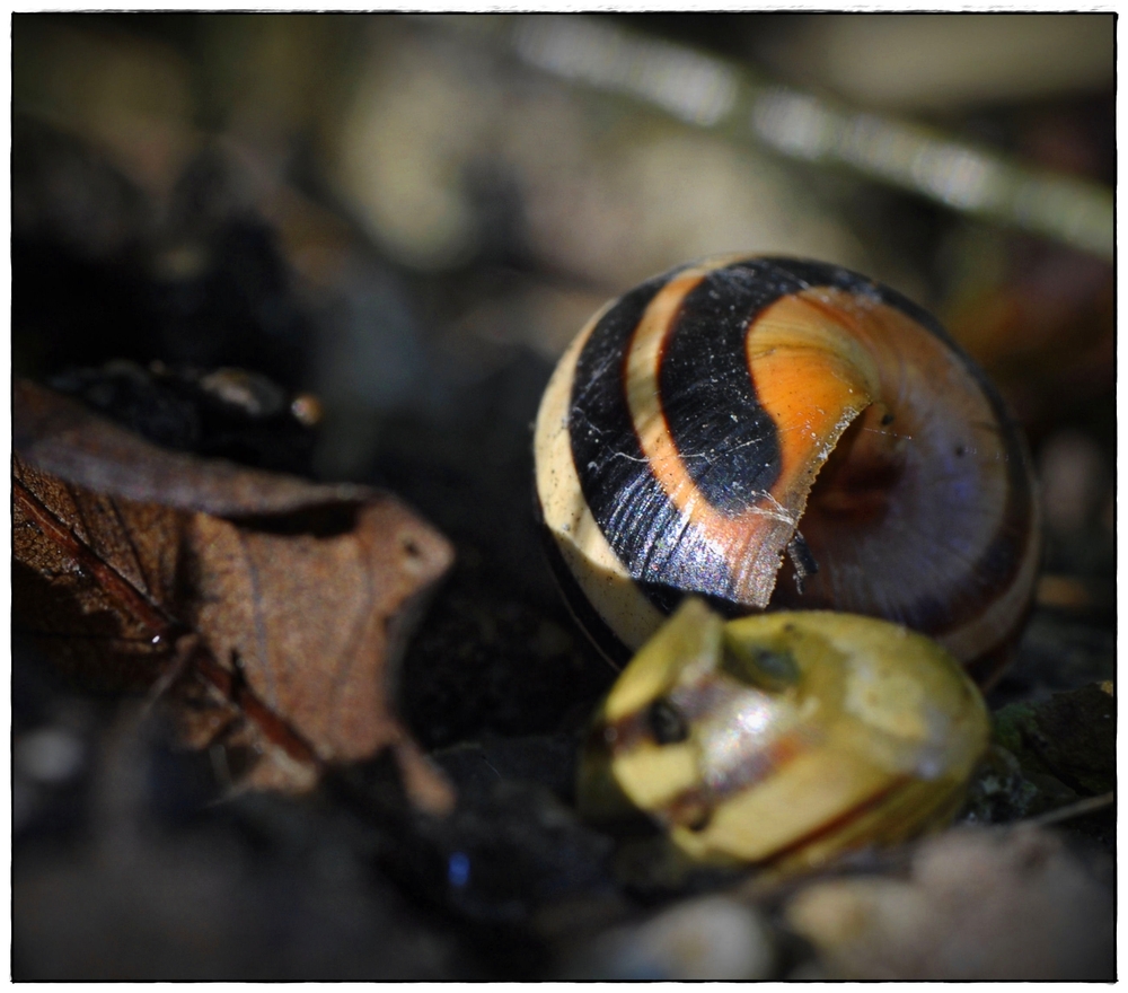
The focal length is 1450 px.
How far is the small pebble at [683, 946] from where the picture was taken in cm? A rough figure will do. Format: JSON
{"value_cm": 5}
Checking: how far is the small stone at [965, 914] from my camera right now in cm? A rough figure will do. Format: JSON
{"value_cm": 5}
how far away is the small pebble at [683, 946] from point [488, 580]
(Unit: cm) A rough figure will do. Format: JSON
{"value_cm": 3}
